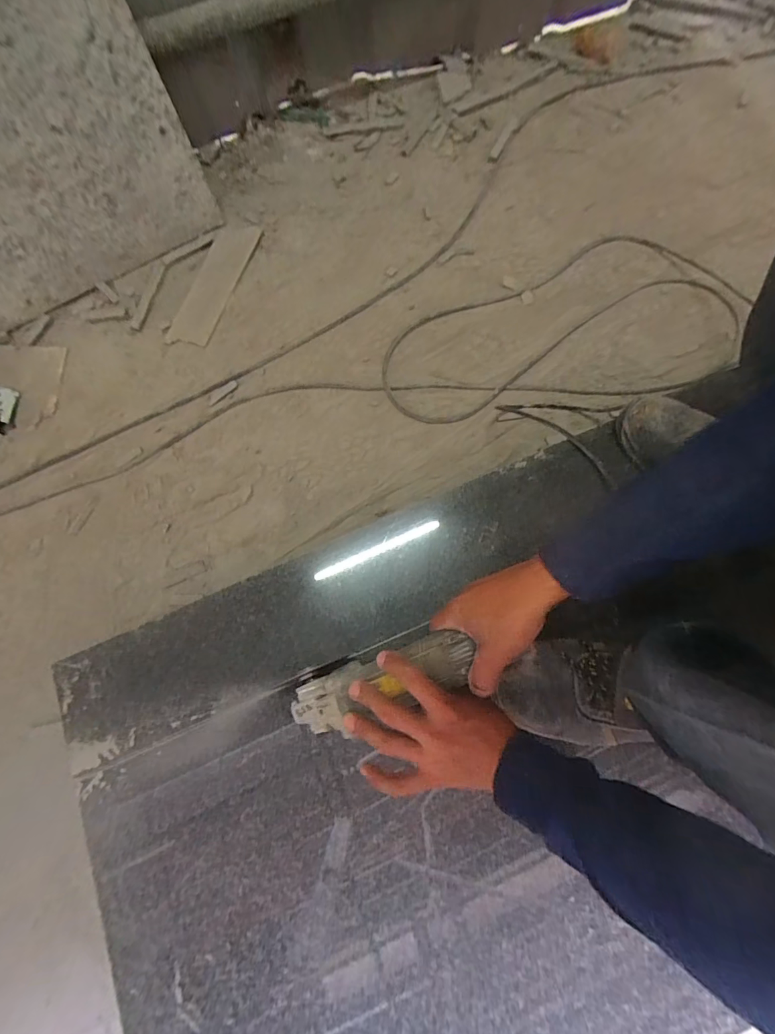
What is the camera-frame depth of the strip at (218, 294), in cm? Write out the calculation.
Opposite edges: (245, 227), (186, 344)
Physical size across the line of sight ≈ 27.6 cm
Size in the image = √((245 - 186)² + (344 - 227)²) = 131 px
Focal length ≈ 430 px
Distance = focal length · physical size / size in the image = 430 · 27.6 / 131 = 90.6 cm
